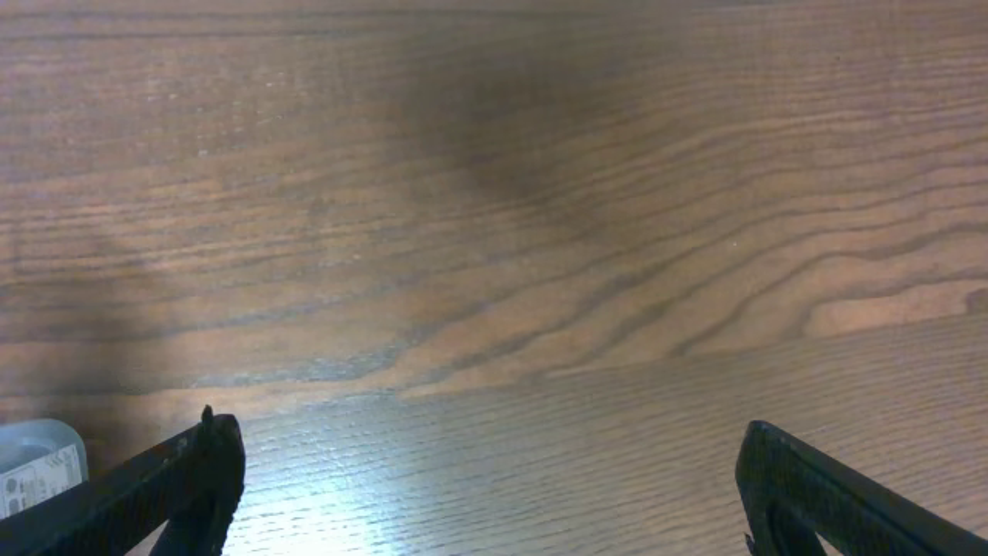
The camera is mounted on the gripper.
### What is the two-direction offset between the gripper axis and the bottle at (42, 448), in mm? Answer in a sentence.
Shift 200mm left and 91mm down.

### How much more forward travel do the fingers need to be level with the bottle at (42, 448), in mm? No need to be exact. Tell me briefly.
96mm from the fingertips.

